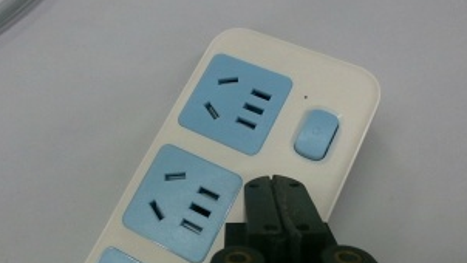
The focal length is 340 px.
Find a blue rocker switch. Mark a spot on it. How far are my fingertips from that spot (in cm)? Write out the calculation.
Where the fingertips would meet: pixel (273, 203), depth ≈ 11.4 cm
Blue rocker switch: pixel (316, 133), depth ≈ 11.8 cm
Ahead = object depth − fingertip depth = 11.8 − 11.4 = 0.4 cm
Right of the fingertips ≈ 1.6 cm
Down from the fingertips ≈ -2.4 cm
Distance = √(ahead² + right² + down²) = √(0.4² + 1.6² + (-2.4)²) = 2.9 cm
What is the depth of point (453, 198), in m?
0.14
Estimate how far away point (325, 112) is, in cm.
12.0
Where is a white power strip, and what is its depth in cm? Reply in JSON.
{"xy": [242, 181], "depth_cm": 11.8}
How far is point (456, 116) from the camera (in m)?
0.15
